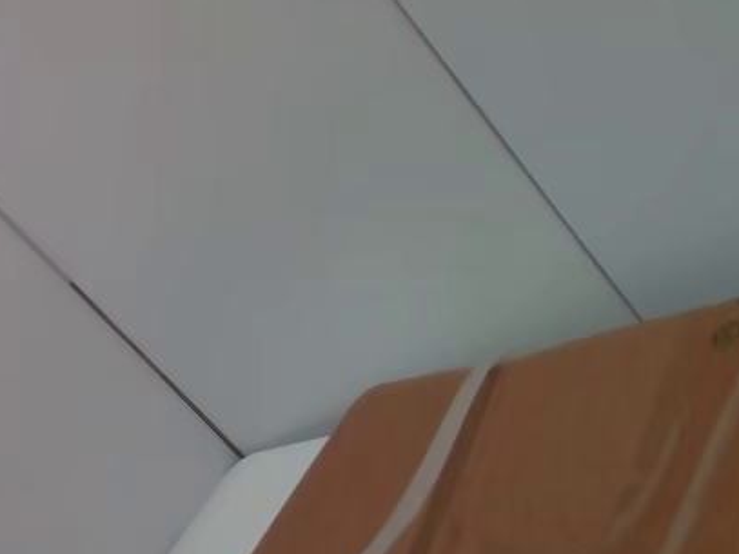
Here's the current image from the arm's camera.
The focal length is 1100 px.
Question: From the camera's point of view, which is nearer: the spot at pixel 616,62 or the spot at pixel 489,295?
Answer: the spot at pixel 616,62

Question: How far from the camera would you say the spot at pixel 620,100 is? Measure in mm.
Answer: 607 mm

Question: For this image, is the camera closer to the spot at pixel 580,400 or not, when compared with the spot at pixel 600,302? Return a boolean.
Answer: true

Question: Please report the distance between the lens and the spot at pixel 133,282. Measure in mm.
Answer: 901 mm

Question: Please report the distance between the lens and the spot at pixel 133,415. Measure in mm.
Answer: 959 mm

